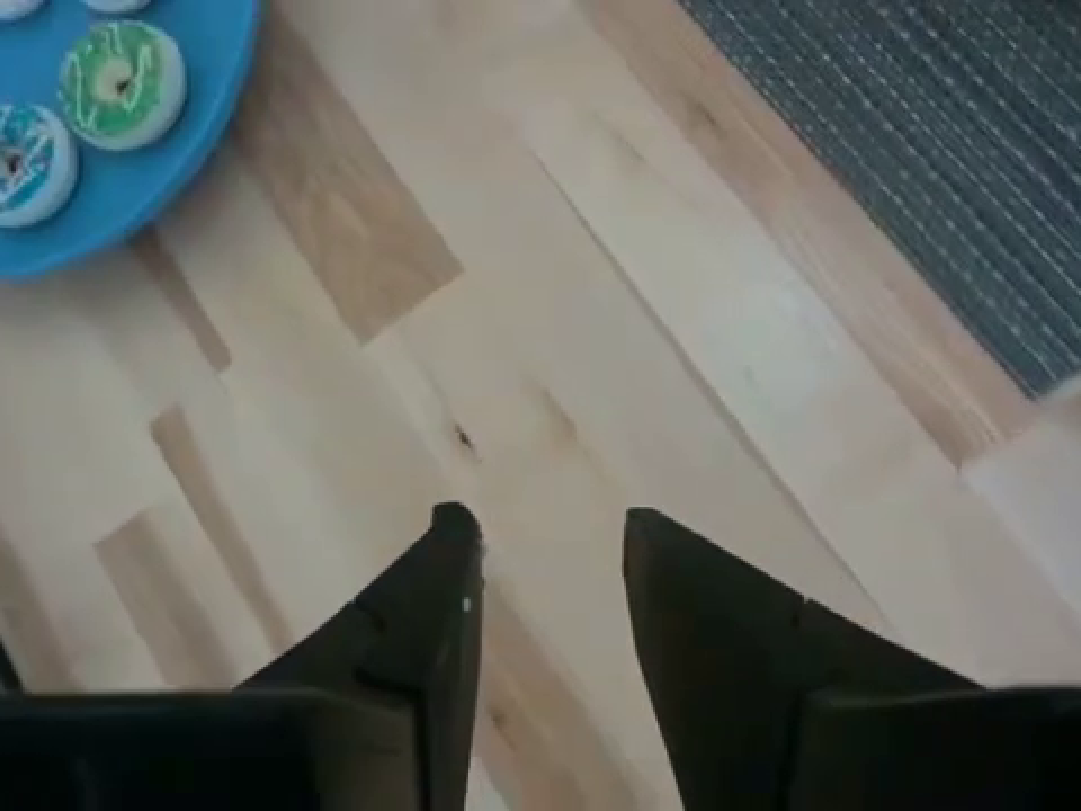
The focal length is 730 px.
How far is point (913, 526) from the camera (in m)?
0.220
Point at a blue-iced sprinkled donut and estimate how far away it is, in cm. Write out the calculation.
Pixel: (14, 161)
Edge pixels: (13, 107), (13, 226)
Apparent span = 226 - 107 = 119 px
Actual span ~ 4.8 cm
Distance = focal length * actual span / apparent span = 730 * 4.8 / 119 = 29.4 cm
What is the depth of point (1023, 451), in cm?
21.6
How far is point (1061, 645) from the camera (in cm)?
20.9
